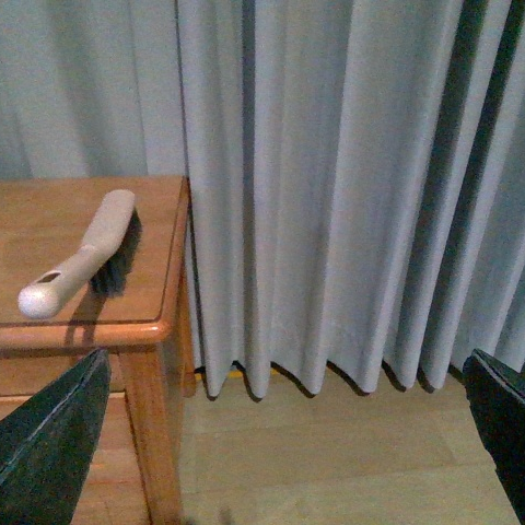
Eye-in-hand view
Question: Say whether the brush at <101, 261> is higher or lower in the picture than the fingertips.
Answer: The brush at <101, 261> is higher in the picture.

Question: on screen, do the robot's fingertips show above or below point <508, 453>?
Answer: The robot's fingertips appear above point <508, 453> in the photo.

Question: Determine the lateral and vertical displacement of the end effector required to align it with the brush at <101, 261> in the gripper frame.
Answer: It's 14.4 centimeters left and 12.6 centimeters down.

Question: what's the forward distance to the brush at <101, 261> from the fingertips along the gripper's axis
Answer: About 27.3 centimeters along the axis.

